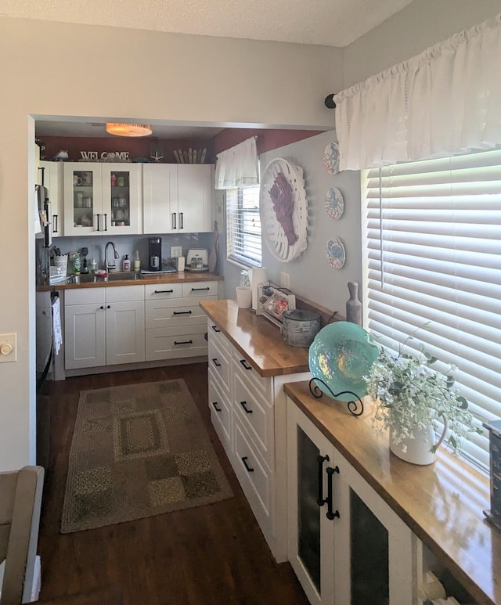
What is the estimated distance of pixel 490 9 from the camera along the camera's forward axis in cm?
142

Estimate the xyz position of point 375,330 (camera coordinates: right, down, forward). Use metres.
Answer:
(0.59, 0.13, 2.17)

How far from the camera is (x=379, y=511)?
136 cm

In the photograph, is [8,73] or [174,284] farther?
[174,284]

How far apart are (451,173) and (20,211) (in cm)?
172

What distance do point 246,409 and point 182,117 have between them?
151 cm

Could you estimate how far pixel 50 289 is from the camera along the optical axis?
137 inches

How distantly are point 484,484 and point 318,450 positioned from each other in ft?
1.97

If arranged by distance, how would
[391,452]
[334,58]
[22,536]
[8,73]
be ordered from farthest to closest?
1. [334,58]
2. [8,73]
3. [391,452]
4. [22,536]

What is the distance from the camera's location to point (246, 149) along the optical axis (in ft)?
12.2

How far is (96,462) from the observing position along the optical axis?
121 inches

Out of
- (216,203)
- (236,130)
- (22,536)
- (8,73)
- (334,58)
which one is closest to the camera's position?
(22,536)

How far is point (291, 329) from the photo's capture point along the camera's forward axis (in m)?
2.46

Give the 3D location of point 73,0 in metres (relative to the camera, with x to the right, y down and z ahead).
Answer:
(-0.67, -1.15, 1.76)

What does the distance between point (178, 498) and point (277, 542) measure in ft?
2.46

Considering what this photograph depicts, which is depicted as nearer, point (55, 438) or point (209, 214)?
point (55, 438)

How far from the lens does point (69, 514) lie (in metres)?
2.56

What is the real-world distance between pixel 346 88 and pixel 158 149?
3252 mm

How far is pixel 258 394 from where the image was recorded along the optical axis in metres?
2.28

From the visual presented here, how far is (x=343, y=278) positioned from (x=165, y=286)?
9.09 feet

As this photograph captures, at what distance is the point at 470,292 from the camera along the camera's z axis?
1565 millimetres

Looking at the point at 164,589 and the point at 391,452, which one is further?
the point at 164,589

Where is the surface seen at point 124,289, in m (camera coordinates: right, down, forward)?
(-1.28, -0.14, 4.69)
